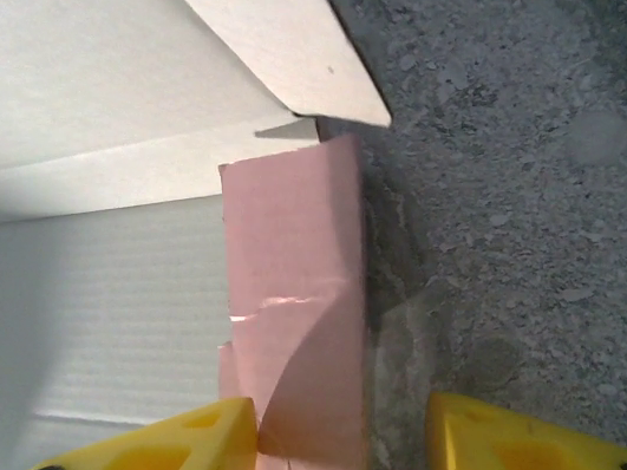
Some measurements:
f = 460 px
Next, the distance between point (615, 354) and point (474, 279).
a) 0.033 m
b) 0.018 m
a
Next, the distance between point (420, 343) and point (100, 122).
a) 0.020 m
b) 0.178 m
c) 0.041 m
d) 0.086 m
d
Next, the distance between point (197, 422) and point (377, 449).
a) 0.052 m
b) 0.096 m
a
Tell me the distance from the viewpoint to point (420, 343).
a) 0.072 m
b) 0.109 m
b
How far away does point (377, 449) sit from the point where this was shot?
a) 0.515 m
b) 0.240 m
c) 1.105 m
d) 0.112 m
d
